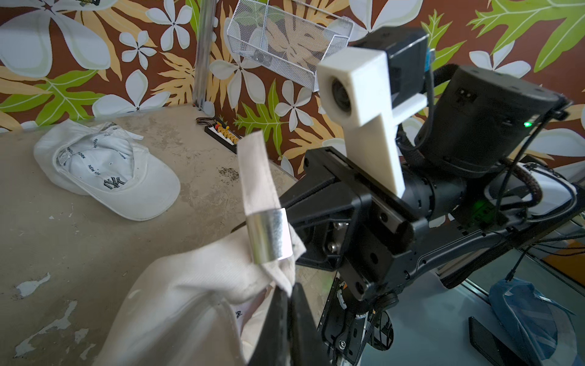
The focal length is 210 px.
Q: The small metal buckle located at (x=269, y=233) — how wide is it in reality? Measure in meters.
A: It's about 0.019 m across.
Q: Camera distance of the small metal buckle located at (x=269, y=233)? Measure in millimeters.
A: The camera is 93 mm from the small metal buckle located at (x=269, y=233).
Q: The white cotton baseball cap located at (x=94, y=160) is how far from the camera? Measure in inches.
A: Somewhere near 17.0 in.
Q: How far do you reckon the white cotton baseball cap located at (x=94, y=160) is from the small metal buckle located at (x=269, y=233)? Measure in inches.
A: Somewhere around 20.9 in.
